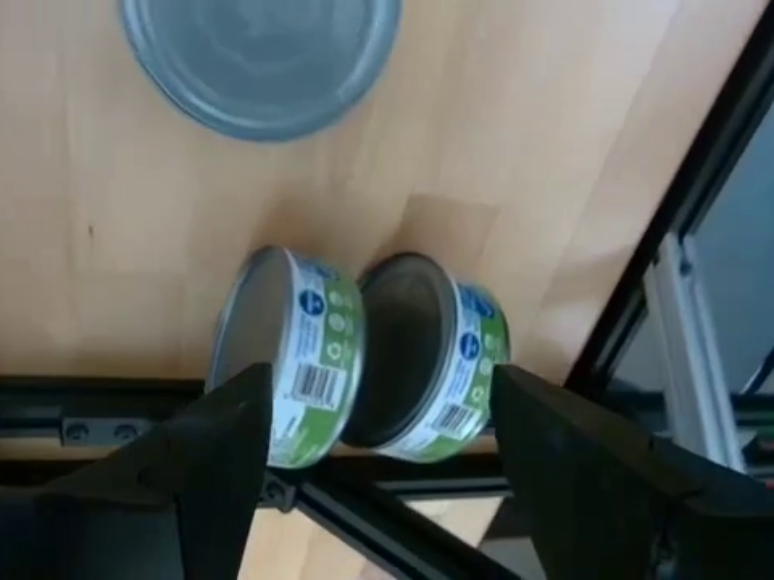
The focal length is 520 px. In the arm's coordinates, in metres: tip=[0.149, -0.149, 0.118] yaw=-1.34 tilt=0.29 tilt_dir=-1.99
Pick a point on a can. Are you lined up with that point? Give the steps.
Can: pixel (291, 324)
Going straight down, the gripper lands at: (272, 190)
Offset right in the picture ≈ -0.004 m
Offset up in the picture ≈ -0.027 m
Picture right, in the arm's axes = (cos(yaw), sin(yaw)) = (cos(-1.34), sin(-1.34)) = (0.229, -0.973)
Picture up, in the arm's axes = (-sin(yaw), cos(yaw)) = (0.973, 0.229)
Move = offset right × picture right + offset up × picture up = -0.004 × (0.229, -0.973) + (-0.027) × (0.973, 0.229) = (-0.027, -0.002) m
Goal = tip + move = (0.149, -0.149) + (-0.027, -0.002) = (0.122, -0.151) m
Distance to move = √((-0.027)² + (-0.002)²) = 0.027 m
Lined up (within 0.02 m)? 0.027 ≥ 0.02, so no
